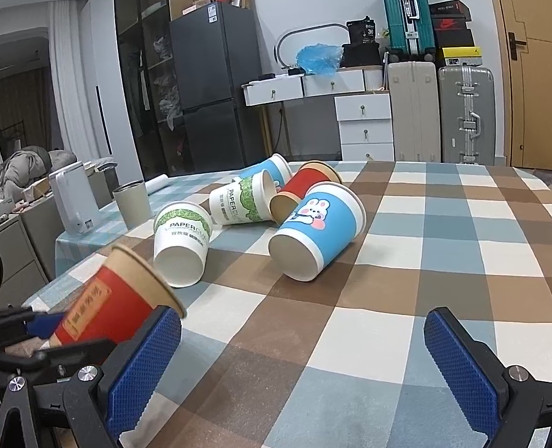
I want to know how far the surface at (238, 359) is from the camera. [m] Answer in JSON. Answer: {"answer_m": 0.21}
I want to know how far the surface at (230, 90) is from the camera. [m] Answer in JSON. Answer: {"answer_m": 2.11}
I want to know how far the surface at (469, 2) is from the camera. [m] Answer in JSON. Answer: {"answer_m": 1.45}
I want to know how far the surface at (304, 16) is from the camera. [m] Answer in JSON. Answer: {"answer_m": 2.01}
